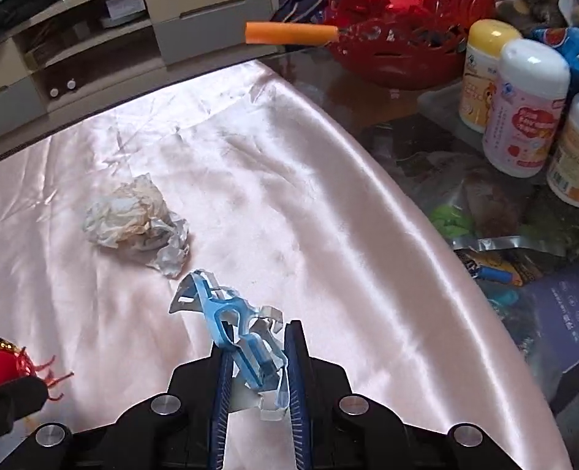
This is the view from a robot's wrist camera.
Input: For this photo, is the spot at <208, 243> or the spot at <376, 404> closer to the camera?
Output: The spot at <376, 404> is in front.
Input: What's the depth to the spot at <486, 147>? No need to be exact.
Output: About 29 cm from the camera.
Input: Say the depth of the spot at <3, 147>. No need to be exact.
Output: I'd estimate 120 cm.
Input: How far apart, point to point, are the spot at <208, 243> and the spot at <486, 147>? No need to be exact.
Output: It's about 24 cm.
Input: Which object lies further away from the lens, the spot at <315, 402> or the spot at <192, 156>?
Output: The spot at <192, 156> lies farther out.
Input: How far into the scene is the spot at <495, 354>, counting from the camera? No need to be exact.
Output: It's 16 cm away.
